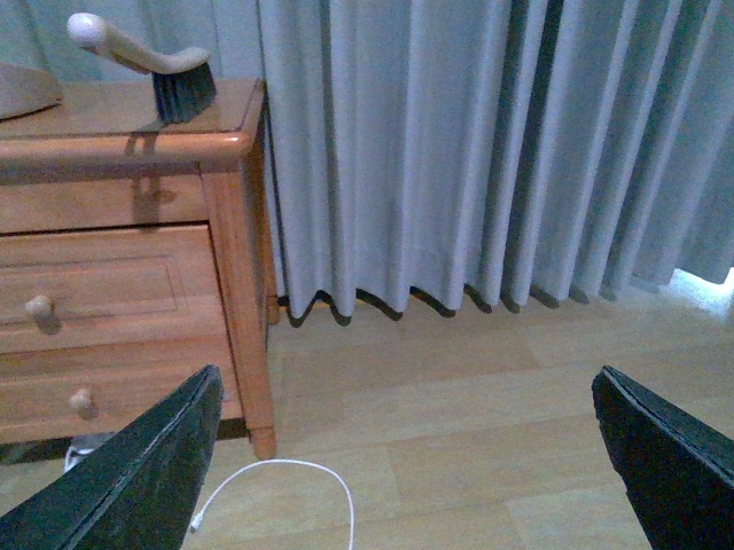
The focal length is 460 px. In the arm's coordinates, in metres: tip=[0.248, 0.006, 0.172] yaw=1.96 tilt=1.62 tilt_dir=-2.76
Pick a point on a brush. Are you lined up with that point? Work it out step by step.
Brush: pixel (162, 69)
Going straight down, the gripper lands: below the picture
Gap right in the picture ≈ -0.201 m
Gap up in the picture ≈ 0.399 m
Picture right, in the arm's axes = (cos(yaw), sin(yaw)) = (cos(1.96), sin(1.96)) = (-0.379, 0.925)
Picture up, in the arm's axes = (-sin(yaw), cos(yaw)) = (-0.925, -0.379)
Move = gap right × picture right + gap up × picture up = -0.201 × (-0.379, 0.925) + 0.399 × (-0.925, -0.379) = (-0.293, -0.337) m
Goal = tip + move = (0.248, 0.006) + (-0.293, -0.337) = (-0.045, -0.331) m
Length of the move = √((-0.293)² + (-0.337)²) = 0.447 m
Lined up (within 0.02 m)? 0.447 ≥ 0.02, so no
